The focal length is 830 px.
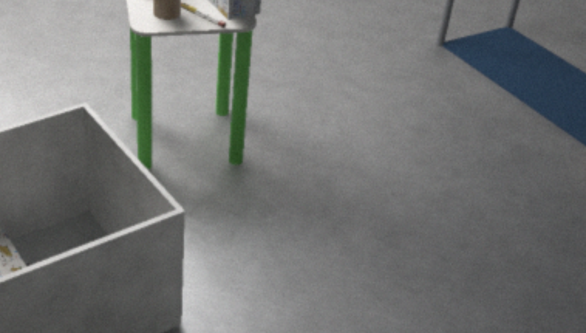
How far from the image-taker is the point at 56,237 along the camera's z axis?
1344 mm

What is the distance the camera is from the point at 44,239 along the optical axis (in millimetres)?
1338

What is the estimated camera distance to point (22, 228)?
1.330m

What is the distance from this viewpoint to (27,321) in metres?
1.031

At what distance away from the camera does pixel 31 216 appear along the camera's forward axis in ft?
4.357

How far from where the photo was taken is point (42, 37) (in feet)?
6.097
